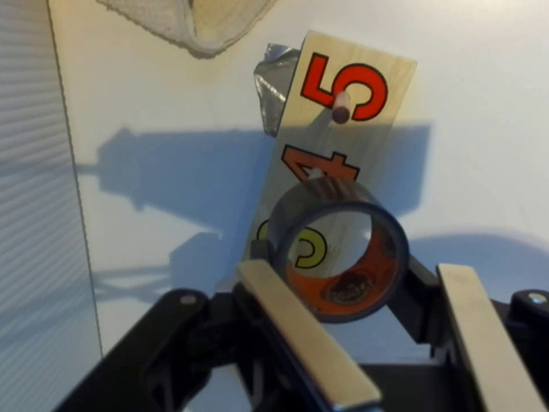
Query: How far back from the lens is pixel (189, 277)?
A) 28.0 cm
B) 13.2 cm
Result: A) 28.0 cm
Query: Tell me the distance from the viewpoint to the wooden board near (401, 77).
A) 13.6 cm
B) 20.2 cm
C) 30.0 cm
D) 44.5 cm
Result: B) 20.2 cm
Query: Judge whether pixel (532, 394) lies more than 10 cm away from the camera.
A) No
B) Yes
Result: A) No
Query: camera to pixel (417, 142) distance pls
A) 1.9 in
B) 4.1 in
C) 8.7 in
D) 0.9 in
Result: C) 8.7 in
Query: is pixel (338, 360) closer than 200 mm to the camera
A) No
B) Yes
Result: B) Yes
